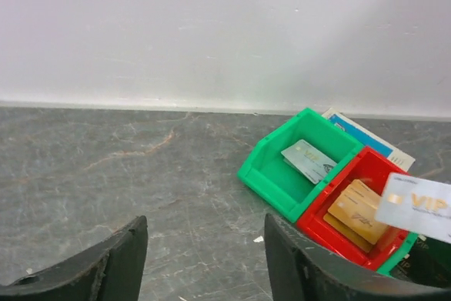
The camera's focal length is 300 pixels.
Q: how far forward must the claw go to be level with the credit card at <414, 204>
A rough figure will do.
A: 3 inches.
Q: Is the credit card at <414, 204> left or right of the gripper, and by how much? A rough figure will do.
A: Right: 7 inches.
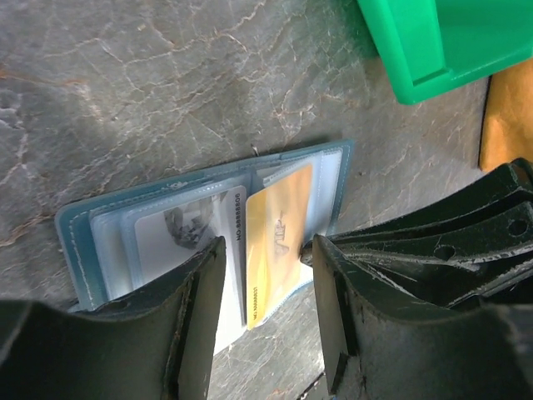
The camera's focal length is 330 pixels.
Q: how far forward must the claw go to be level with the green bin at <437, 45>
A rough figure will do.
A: 3 inches.
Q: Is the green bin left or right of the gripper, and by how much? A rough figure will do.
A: Right: 3 inches.
